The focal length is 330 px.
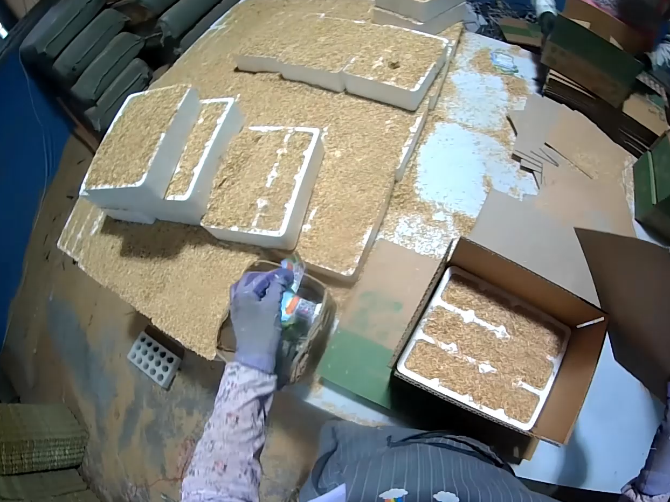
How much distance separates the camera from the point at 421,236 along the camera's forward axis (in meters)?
0.673

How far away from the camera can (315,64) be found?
0.706 m

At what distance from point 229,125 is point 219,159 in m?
0.076

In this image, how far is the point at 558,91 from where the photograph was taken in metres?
0.671

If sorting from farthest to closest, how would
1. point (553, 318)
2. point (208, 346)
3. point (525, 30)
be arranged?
point (525, 30), point (208, 346), point (553, 318)

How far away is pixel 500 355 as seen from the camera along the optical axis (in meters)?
0.432

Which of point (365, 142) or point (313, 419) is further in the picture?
point (313, 419)

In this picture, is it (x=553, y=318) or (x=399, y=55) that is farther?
(x=399, y=55)

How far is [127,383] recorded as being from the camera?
1.491 meters

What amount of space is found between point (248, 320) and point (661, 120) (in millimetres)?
1165

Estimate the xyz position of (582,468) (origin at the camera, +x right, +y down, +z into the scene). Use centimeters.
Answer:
(50.6, 45.0, 42.7)

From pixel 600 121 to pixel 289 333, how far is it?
37.97 inches

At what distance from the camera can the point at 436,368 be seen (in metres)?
0.444

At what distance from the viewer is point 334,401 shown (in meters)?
0.582

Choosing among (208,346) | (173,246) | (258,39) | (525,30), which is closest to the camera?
(208,346)

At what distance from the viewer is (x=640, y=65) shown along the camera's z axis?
48.5 cm

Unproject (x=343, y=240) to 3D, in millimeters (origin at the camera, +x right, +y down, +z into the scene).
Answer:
(15, -19, 616)

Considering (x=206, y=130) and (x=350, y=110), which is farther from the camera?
(x=350, y=110)

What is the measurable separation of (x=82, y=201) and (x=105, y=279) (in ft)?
1.096

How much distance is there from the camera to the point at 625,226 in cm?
56.5

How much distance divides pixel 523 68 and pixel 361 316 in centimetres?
90.4

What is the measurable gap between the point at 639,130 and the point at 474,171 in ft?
1.794

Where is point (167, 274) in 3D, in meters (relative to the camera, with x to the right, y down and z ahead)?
(-0.363, 0.046, 0.650)
